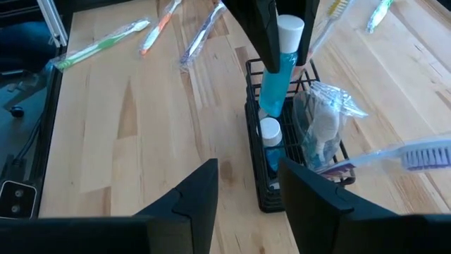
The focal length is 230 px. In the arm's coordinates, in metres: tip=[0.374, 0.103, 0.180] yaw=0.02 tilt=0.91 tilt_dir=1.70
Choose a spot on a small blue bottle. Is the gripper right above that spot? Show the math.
Small blue bottle: pixel (276, 80)
Going straight down, the gripper lands at: (260, 223)
Gap right in the image ≈ 0.022 m
Gap up in the image ≈ 0.089 m
Image right, in the arm's axes = (cos(yaw), sin(yaw)) = (cos(0.02), sin(0.02)) = (1.000, 0.020)
Image up, in the arm's axes = (-sin(yaw), cos(yaw)) = (-0.020, 1.000)
Move = gap right × image right + gap up × image up = 0.022 × (1.000, 0.020) + 0.089 × (-0.020, 1.000) = (0.020, 0.089) m
Goal = tip + move = (0.374, 0.103) + (0.020, 0.089) = (0.394, 0.192) m
Length of the move = √(0.020² + 0.089²) = 0.091 m
Lined up (within 0.02 m)? 0.091 ≥ 0.02, so no
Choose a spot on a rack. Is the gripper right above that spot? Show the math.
Rack: pixel (271, 194)
Going straight down, the gripper lands at: (260, 223)
Gap right in the image ≈ 0.014 m
Gap up in the image ≈ 0.024 m
Image right, in the arm's axes = (cos(yaw), sin(yaw)) = (cos(0.02), sin(0.02)) = (1.000, 0.020)
Image up, in the arm's axes = (-sin(yaw), cos(yaw)) = (-0.020, 1.000)
Move = gap right × image right + gap up × image up = 0.014 × (1.000, 0.020) + 0.024 × (-0.020, 1.000) = (0.014, 0.024) m
Goal = tip + move = (0.374, 0.103) + (0.014, 0.024) = (0.388, 0.127) m
Length of the move = √(0.014² + 0.024²) = 0.028 m
Lined up (within 0.02 m)? 0.028 ≥ 0.02, so no
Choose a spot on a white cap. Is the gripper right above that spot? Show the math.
White cap: pixel (290, 23)
Going straight down, the gripper lands at: (260, 223)
Gap right in the image ≈ 0.033 m
Gap up in the image ≈ 0.107 m
Image right, in the arm's axes = (cos(yaw), sin(yaw)) = (cos(0.02), sin(0.02)) = (1.000, 0.020)
Image up, in the arm's axes = (-sin(yaw), cos(yaw)) = (-0.020, 1.000)
Move = gap right × image right + gap up × image up = 0.033 × (1.000, 0.020) + 0.107 × (-0.020, 1.000) = (0.031, 0.108) m
Goal = tip + move = (0.374, 0.103) + (0.031, 0.108) = (0.405, 0.211) m
Length of the move = √(0.031² + 0.108²) = 0.112 m
Lined up (within 0.02 m)? 0.112 ≥ 0.02, so no
